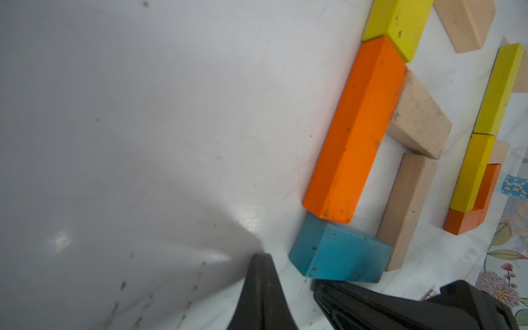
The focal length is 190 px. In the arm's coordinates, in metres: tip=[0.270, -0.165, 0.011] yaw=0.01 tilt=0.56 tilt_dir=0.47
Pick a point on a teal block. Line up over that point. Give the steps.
Teal block: at (340, 257)
Where the gripper would land: (259, 262)
Offset right in the picture ≈ 0.045 m
Offset up in the picture ≈ -0.004 m
Picture right, in the arm's axes = (cos(yaw), sin(yaw)) = (cos(0.01), sin(0.01)) = (1.000, 0.010)
Picture up, in the arm's axes = (-sin(yaw), cos(yaw)) = (-0.010, 1.000)
Move = offset right * picture right + offset up * picture up = 0.045 * (1.000, 0.010) + (-0.004) * (-0.010, 1.000) = (0.045, -0.004) m
New position = tip + move = (0.270, -0.165) + (0.045, -0.004) = (0.315, -0.169) m
Distance to move = sqrt(0.045^2 + (-0.004)^2) = 0.045 m
Lined up already (within 0.02 m)? 0.045 >= 0.02, so no
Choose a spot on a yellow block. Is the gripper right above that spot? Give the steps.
Yellow block: at (397, 25)
Where the gripper would land: (259, 262)
Offset right in the picture ≈ 0.066 m
Offset up in the picture ≈ 0.109 m
Picture right, in the arm's axes = (cos(yaw), sin(yaw)) = (cos(0.01), sin(0.01)) = (1.000, 0.010)
Picture up, in the arm's axes = (-sin(yaw), cos(yaw)) = (-0.010, 1.000)
Move = offset right * picture right + offset up * picture up = 0.066 * (1.000, 0.010) + 0.109 * (-0.010, 1.000) = (0.065, 0.110) m
New position = tip + move = (0.270, -0.165) + (0.065, 0.110) = (0.335, -0.055) m
Distance to move = sqrt(0.065^2 + 0.110^2) = 0.128 m
Lined up (within 0.02 m)? 0.128 >= 0.02, so no
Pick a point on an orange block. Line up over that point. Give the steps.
Orange block: at (357, 134)
Where the gripper would land: (259, 262)
Offset right in the picture ≈ 0.047 m
Offset up in the picture ≈ 0.063 m
Picture right, in the arm's axes = (cos(yaw), sin(yaw)) = (cos(0.01), sin(0.01)) = (1.000, 0.010)
Picture up, in the arm's axes = (-sin(yaw), cos(yaw)) = (-0.010, 1.000)
Move = offset right * picture right + offset up * picture up = 0.047 * (1.000, 0.010) + 0.063 * (-0.010, 1.000) = (0.046, 0.063) m
New position = tip + move = (0.270, -0.165) + (0.046, 0.063) = (0.316, -0.102) m
Distance to move = sqrt(0.046^2 + 0.063^2) = 0.078 m
Lined up already (within 0.02 m)? 0.078 >= 0.02, so no
